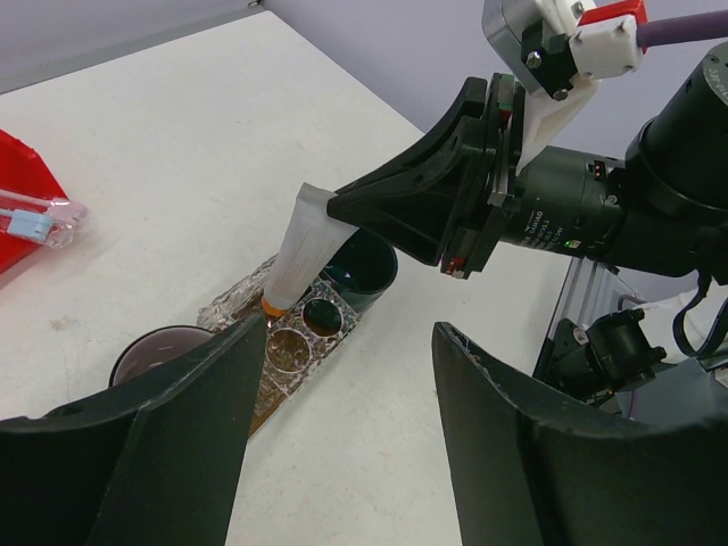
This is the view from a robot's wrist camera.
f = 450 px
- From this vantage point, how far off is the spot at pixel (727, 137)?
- 6.6 inches.
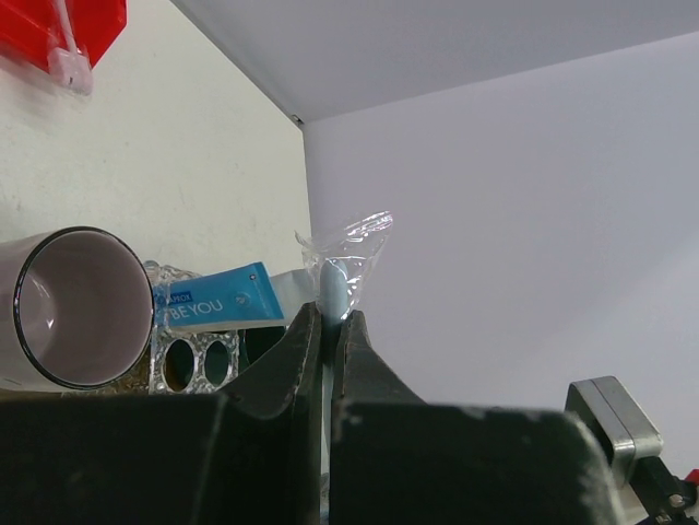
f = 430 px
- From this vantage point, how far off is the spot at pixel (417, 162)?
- 34.2 inches.
